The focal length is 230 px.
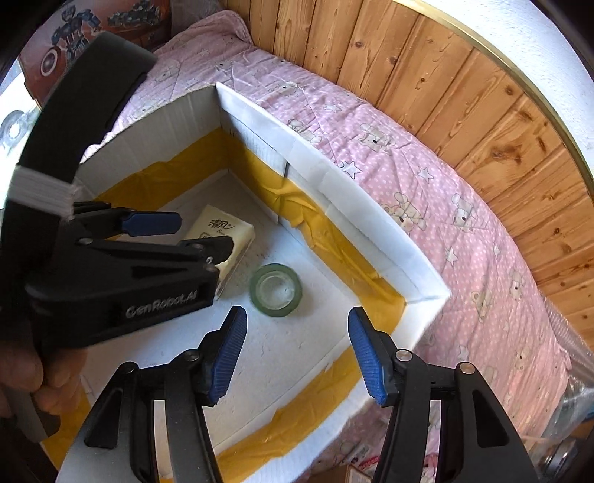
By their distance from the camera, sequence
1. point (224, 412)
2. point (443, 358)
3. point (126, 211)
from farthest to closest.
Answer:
point (443, 358) > point (224, 412) > point (126, 211)

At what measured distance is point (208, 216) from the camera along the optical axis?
7.90 inches

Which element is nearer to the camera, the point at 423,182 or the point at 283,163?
the point at 283,163

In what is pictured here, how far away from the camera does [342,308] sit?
0.698 ft

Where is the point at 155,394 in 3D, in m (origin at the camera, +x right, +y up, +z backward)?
(-0.052, -0.052, -0.060)

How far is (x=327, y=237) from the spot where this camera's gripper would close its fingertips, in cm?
6.5

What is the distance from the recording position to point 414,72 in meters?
0.237

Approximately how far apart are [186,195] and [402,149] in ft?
1.022

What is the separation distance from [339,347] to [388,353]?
0.430 ft

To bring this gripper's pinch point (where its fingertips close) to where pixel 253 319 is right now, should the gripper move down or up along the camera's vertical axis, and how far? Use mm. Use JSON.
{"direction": "down", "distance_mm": 26}

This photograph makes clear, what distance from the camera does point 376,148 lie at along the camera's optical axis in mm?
296

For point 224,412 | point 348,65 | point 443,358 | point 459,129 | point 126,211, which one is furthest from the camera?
point 348,65

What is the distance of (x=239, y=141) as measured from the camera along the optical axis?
0.571 feet

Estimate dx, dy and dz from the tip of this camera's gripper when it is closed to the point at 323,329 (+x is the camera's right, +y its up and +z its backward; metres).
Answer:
(0.024, -0.036, -0.076)

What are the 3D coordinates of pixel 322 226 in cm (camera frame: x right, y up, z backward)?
(1.9, 1.9, -16.4)

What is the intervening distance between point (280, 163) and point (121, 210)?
0.402 feet

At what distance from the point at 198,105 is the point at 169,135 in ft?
0.108

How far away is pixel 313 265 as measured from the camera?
220 millimetres

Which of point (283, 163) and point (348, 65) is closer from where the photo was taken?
point (283, 163)

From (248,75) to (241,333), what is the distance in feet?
1.411

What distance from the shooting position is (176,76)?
0.310 meters

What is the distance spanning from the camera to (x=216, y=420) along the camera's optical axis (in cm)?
16.3

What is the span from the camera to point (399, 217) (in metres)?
0.260

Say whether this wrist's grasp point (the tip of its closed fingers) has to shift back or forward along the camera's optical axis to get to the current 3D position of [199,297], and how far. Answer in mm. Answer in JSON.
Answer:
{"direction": "back", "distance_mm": 35}

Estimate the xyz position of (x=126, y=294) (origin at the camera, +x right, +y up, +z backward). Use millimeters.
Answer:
(-58, -14, -61)

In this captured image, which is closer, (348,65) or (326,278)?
(326,278)

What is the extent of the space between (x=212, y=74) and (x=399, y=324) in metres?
0.486
